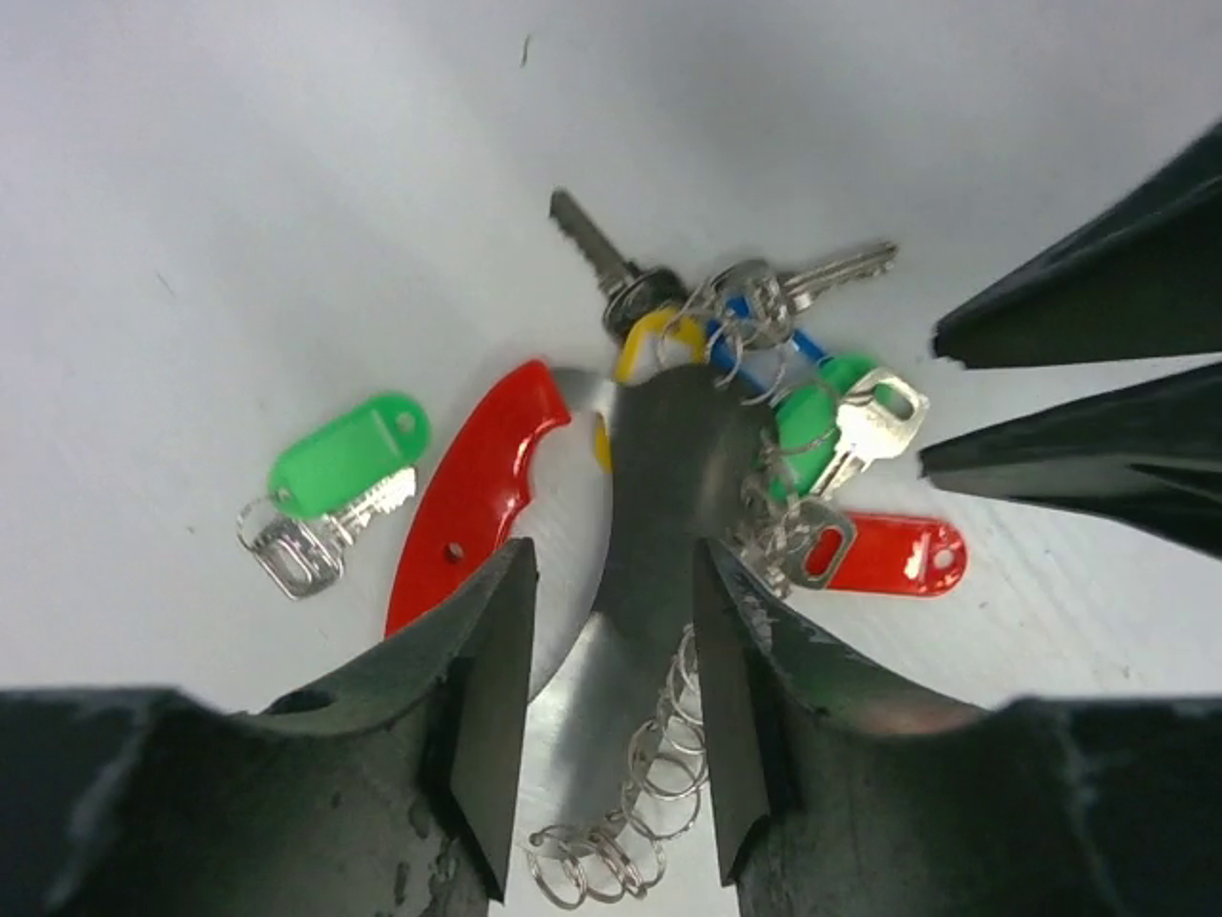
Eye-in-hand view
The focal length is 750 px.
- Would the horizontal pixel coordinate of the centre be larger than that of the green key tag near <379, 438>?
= yes
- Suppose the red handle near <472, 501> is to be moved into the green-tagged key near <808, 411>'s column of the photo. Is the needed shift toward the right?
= yes
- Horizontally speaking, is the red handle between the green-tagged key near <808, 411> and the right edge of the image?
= no
